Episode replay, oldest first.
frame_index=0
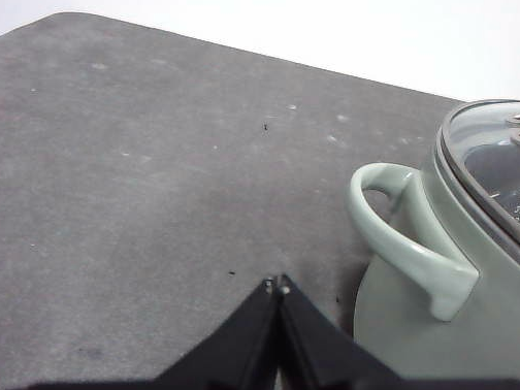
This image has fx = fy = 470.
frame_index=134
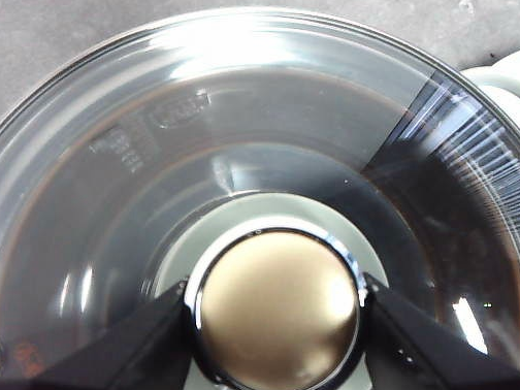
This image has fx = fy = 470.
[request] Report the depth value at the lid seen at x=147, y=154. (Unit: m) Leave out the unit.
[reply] 0.187
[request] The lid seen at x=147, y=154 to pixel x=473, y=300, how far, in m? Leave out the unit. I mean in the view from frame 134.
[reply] 0.142
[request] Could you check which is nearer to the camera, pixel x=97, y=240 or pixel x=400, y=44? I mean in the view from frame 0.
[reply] pixel x=97, y=240
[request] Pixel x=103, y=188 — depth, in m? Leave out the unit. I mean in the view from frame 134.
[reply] 0.184
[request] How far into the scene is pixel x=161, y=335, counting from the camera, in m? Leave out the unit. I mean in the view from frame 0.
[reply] 0.264
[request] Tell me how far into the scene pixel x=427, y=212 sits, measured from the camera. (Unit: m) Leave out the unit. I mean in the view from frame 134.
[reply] 0.190
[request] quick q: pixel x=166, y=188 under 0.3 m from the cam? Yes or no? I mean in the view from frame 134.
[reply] Yes
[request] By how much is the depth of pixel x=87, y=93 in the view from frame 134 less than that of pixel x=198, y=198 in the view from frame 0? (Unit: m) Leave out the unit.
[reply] 0.197
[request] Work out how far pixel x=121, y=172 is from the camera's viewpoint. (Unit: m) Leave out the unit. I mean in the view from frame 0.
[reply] 0.390
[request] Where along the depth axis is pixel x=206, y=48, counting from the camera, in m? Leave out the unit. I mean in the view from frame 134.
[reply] 0.187
